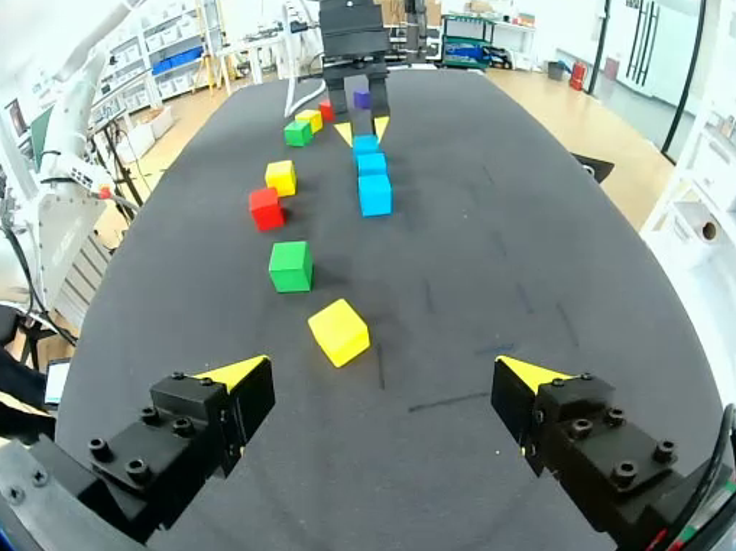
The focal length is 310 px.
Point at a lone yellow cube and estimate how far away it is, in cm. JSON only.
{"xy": [339, 333], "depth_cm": 19.1}
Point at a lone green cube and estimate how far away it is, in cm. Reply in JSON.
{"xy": [291, 265], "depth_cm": 23.0}
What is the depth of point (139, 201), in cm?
114.2
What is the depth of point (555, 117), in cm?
241.7
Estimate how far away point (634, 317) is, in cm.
22.3
